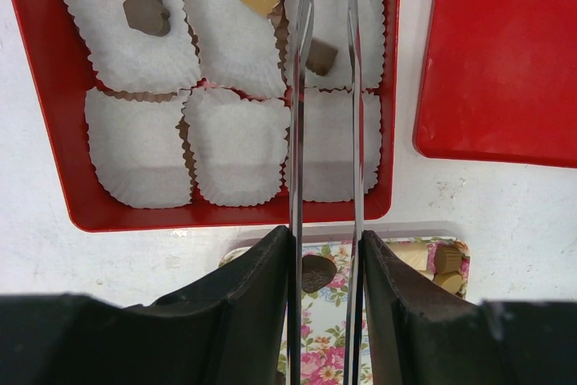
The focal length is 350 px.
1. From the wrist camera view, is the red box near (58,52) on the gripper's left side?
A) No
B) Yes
B) Yes
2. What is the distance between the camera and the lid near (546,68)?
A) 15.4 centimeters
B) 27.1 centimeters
B) 27.1 centimeters
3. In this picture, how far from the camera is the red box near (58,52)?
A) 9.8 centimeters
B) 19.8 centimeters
B) 19.8 centimeters
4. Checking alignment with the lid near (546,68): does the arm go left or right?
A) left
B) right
B) right
